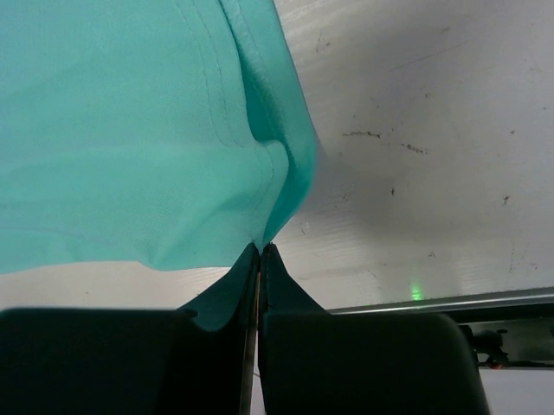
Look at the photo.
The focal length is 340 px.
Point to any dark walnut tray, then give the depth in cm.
I don't see the dark walnut tray anywhere in the frame.

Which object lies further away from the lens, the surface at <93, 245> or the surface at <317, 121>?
the surface at <93, 245>

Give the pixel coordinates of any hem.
<268, 173>

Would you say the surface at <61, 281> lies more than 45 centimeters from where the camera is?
no

